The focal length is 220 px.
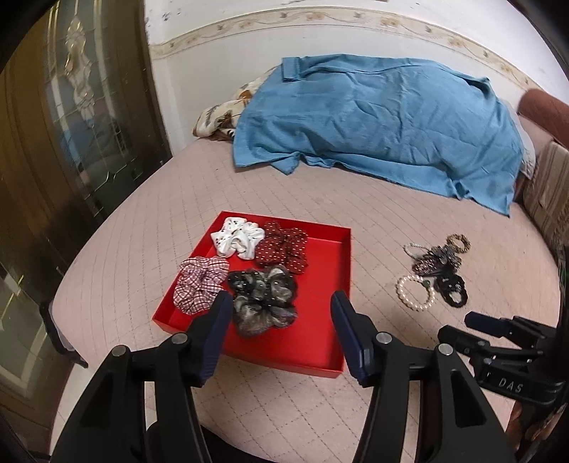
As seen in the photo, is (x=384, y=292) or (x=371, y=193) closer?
(x=384, y=292)

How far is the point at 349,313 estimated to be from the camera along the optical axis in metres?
0.092

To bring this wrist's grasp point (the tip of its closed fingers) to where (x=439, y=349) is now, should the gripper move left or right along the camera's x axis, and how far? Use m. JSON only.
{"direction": "right", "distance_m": 0.061}

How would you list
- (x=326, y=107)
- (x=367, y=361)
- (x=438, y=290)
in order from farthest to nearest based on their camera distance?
(x=326, y=107) > (x=438, y=290) > (x=367, y=361)

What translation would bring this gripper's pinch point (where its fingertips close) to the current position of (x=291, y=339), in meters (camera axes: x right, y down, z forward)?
(0.011, 0.091, 0.122)

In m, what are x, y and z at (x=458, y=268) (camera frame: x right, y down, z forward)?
(0.308, 0.052, 0.289)

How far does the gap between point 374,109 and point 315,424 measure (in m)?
0.692

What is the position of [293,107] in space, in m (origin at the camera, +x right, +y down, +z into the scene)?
(0.033, -0.415, 0.599)

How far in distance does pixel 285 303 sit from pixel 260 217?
7.17 inches

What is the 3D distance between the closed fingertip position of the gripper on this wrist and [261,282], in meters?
0.131

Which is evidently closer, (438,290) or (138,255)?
(438,290)

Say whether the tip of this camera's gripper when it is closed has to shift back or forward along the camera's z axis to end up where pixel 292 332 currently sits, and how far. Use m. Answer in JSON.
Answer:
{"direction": "forward", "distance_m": 0.130}

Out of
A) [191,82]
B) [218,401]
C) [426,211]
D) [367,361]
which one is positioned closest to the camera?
[367,361]

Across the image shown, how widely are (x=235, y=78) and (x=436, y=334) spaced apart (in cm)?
112.3

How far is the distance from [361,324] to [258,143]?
633 mm

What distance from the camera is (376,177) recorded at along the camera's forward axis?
1.807 ft

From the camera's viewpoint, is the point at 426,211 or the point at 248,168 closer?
the point at 426,211

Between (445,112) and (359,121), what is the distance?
10.76 inches

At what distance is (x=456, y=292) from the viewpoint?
0.277 meters

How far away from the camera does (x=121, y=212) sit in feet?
1.630

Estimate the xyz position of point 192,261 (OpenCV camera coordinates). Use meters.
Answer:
(-0.125, 0.031, 0.285)

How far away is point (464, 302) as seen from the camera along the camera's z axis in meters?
0.262

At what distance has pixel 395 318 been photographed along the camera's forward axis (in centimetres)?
26.6

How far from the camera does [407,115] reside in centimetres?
46.0

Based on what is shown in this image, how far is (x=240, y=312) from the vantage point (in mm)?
246

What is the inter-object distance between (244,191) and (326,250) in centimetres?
25.7

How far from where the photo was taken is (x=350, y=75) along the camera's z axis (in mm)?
587
